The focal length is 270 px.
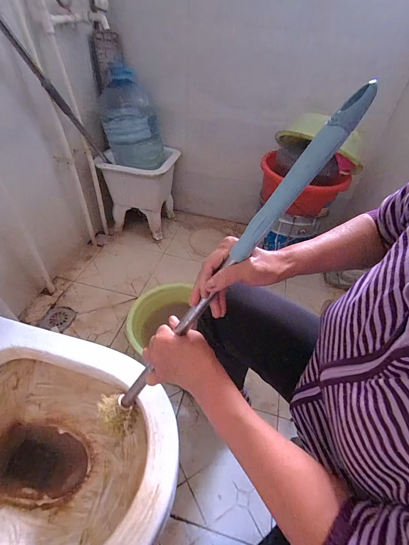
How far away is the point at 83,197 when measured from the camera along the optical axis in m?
1.142

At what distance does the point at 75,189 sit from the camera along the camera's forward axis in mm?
1094

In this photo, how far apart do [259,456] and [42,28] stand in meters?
1.172

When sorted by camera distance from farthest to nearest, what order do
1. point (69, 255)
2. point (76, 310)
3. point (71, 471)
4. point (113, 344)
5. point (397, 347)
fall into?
point (69, 255), point (76, 310), point (113, 344), point (71, 471), point (397, 347)

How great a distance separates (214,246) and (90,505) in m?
1.016

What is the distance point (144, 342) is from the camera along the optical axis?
872mm

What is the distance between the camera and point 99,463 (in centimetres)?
50.8

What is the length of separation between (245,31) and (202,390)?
3.970 feet

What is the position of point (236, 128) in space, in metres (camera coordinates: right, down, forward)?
(0.143, -0.652, 1.212)

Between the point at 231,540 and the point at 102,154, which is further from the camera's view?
the point at 102,154

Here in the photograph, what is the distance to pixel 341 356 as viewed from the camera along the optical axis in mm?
295

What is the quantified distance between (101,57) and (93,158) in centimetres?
35.1

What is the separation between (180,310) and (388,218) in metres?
0.721

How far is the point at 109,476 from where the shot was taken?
48.6 cm

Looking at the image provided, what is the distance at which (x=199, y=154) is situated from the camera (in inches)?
50.85

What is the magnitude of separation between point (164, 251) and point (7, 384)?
84.7 cm

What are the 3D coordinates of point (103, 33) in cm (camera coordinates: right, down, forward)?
(-36.5, -86.1, 96.1)

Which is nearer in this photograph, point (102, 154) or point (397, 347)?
point (397, 347)

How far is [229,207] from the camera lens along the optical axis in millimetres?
1520

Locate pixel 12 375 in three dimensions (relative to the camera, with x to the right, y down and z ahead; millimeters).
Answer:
(-378, 203, 526)

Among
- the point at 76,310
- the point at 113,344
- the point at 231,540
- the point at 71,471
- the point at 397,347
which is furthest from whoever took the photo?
the point at 76,310

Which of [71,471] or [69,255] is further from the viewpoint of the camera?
[69,255]

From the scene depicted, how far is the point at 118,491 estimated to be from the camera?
45.9 cm
